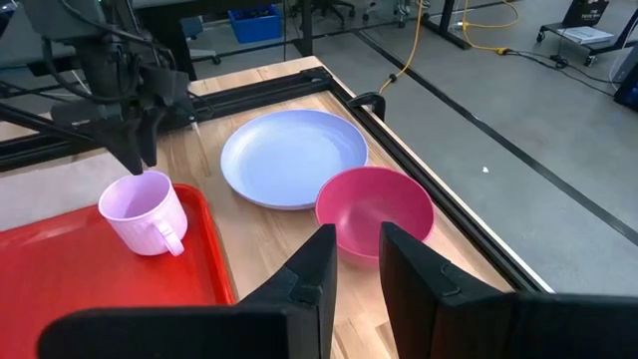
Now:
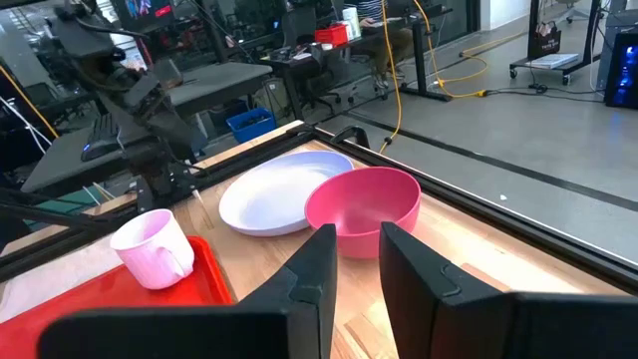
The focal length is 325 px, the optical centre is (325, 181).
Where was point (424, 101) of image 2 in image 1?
[441, 42]
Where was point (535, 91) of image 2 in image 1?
[555, 64]
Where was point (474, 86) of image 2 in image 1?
[497, 39]
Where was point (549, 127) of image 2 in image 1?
[553, 108]
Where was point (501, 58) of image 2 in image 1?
[536, 14]
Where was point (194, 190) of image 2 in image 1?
[193, 122]
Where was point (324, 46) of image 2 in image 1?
out of view
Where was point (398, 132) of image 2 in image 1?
[405, 70]
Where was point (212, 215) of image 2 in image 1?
[211, 161]
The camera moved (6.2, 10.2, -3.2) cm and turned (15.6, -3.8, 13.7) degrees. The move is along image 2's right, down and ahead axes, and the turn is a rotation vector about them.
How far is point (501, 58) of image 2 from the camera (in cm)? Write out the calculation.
In image 1: (536, 14)
Lens distortion: small
Corrected for the turn = (536, 14) rotated by (-15.6, 3.8, -13.7) degrees = (509, 67)
Disparity in y = 67 − 58 = 9 px, too small to triangulate
Depth by eye ≈ 397.9 cm
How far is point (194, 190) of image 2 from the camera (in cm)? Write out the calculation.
In image 1: (193, 122)
Lens distortion: small
Corrected for the turn = (193, 122) rotated by (-15.6, 3.8, -13.7) degrees = (218, 240)
Disparity in y = 240 − 190 = 50 px
Pixels from centre = 240 − 181 = 59 px
Depth = (focal length × move down − pixels from centre × move ahead) / disparity = (325 × 10.2 − 59 × (-3.2)) / 50 = (3315 − (-188.8)) / 50 = 3503.8 / 50 = 70.1 cm
